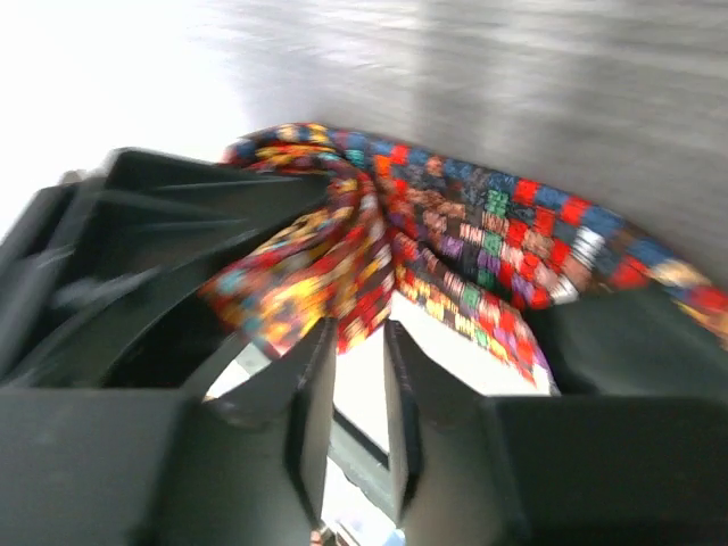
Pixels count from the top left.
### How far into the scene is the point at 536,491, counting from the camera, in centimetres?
Its depth is about 3.7 centimetres.

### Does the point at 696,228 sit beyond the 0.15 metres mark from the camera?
No

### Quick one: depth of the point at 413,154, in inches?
About 5.6 inches.

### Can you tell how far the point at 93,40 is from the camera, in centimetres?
31.2 centimetres.

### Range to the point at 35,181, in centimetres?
About 69.9 centimetres from the camera.

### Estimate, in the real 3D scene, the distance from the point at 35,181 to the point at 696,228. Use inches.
I'd say 33.8 inches.

